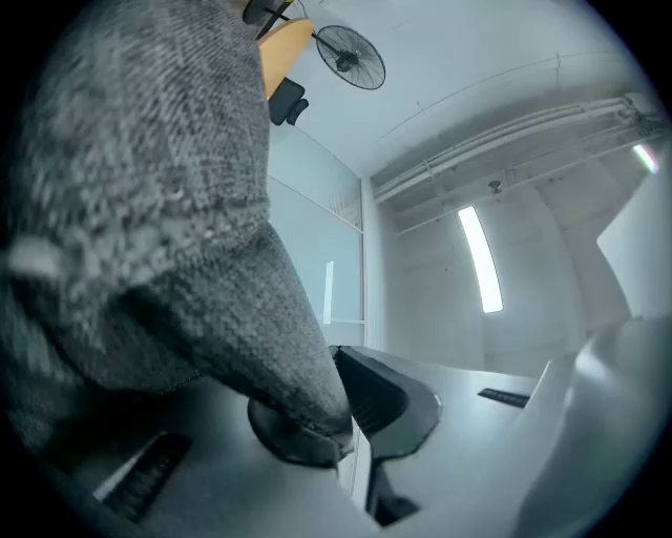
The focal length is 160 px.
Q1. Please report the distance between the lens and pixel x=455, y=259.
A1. Approximately 208.1 centimetres.

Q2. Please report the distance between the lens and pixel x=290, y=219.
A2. Approximately 126.9 centimetres.

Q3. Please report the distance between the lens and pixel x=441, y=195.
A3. Approximately 213.8 centimetres.

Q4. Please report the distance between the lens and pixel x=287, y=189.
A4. Approximately 129.9 centimetres.

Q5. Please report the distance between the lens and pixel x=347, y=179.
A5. Approximately 203.2 centimetres.

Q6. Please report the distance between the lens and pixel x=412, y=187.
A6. Approximately 243.2 centimetres.

